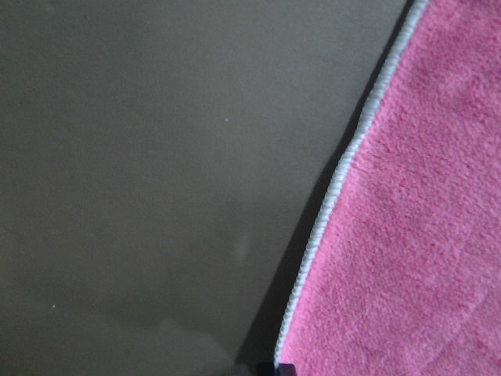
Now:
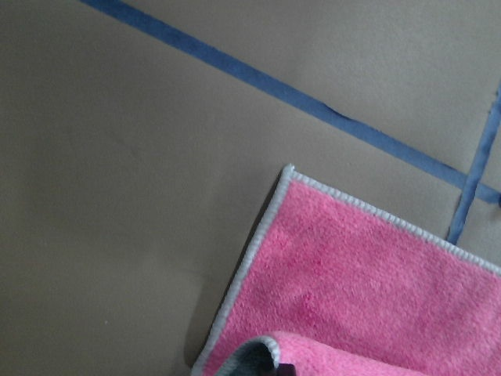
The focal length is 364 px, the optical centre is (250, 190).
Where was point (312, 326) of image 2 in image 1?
[480, 120]
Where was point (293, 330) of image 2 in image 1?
[456, 123]
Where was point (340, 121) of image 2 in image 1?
out of view
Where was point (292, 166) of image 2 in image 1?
out of view
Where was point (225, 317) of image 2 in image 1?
[378, 101]
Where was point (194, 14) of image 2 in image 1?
out of view
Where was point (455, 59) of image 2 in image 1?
out of view
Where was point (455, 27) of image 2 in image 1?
out of view
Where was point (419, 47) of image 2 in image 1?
out of view
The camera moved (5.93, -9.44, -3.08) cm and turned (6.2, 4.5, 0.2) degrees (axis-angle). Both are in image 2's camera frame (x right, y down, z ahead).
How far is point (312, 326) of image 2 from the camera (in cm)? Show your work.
In image 1: (480, 120)
Lens distortion: small
Corrected for the turn = (480, 120) rotated by (-6.2, -4.5, -0.2) degrees = (439, 162)
Disparity in y = 162 − 326 = -164 px
Pixels from centre = 162 − 190 = -28 px
Depth = (focal length × move down − pixels from centre × move ahead) ÷ disparity = (364 × (-9.44) − (-28) × (-3.08)) ÷ (-164) = (-3436.16 − 86.24) ÷ (-164) = -3522.4 ÷ (-164) = 21.5 cm
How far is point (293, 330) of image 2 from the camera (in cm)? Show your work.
In image 1: (456, 123)
Lens distortion: small
Corrected for the turn = (456, 123) rotated by (-6.2, -4.5, -0.2) degrees = (417, 164)
Disparity in y = 164 − 330 = -166 px
Pixels from centre = 164 − 190 = -26 px
Depth = (focal length × move down − pixels from centre × move ahead) ÷ disparity = (364 × (-9.44) − (-26) × (-3.08)) ÷ (-166) = (-3436.16 − 80.08) ÷ (-166) = -3516.24 ÷ (-166) = 21.2 cm
